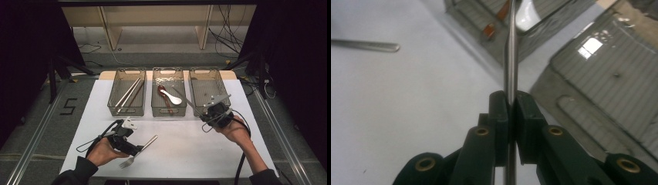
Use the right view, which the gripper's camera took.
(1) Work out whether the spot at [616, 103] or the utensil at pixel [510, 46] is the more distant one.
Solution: spot at [616, 103]
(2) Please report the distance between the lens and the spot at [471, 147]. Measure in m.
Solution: 0.061
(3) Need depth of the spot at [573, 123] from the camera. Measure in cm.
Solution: 19.4
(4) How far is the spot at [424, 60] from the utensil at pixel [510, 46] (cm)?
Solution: 17.9
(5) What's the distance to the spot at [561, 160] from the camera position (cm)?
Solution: 5.4
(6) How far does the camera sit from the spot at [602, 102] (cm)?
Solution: 24.1
